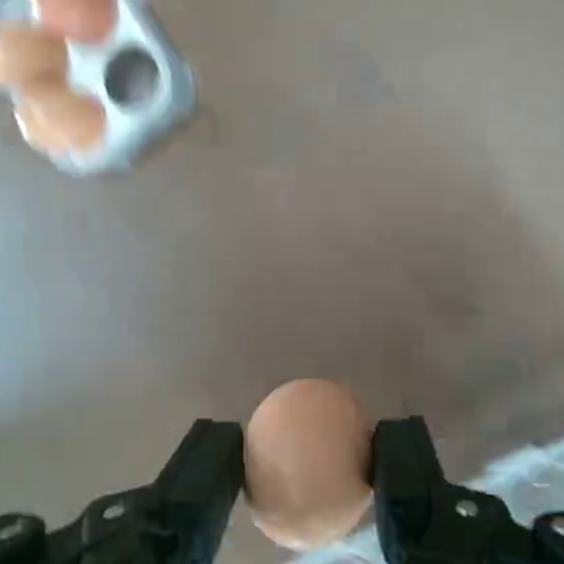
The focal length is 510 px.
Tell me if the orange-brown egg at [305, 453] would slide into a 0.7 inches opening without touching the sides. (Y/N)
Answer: N
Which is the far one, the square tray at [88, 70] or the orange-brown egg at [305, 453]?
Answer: the square tray
